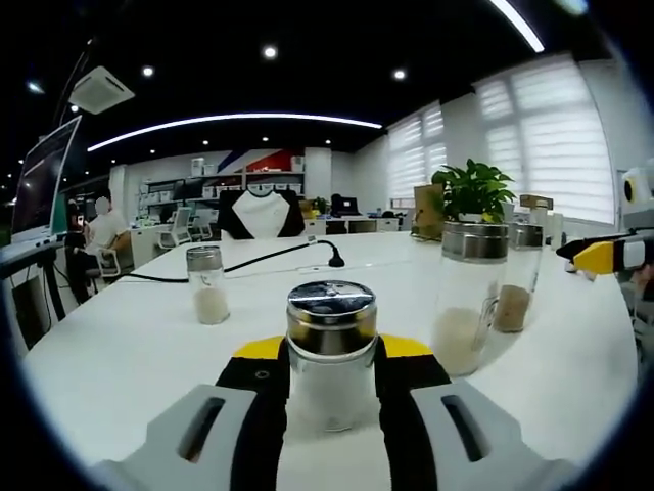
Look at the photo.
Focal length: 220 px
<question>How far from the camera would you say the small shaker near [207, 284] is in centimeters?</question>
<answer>~20.7 centimetres.</answer>
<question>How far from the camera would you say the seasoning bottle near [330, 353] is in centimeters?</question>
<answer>~8.6 centimetres.</answer>
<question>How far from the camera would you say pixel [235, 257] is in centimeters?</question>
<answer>~57.2 centimetres.</answer>
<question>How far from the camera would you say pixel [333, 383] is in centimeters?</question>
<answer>~8.9 centimetres.</answer>
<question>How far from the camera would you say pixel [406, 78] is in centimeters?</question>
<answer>~234.1 centimetres.</answer>
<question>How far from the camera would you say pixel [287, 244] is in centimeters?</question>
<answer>~80.2 centimetres.</answer>
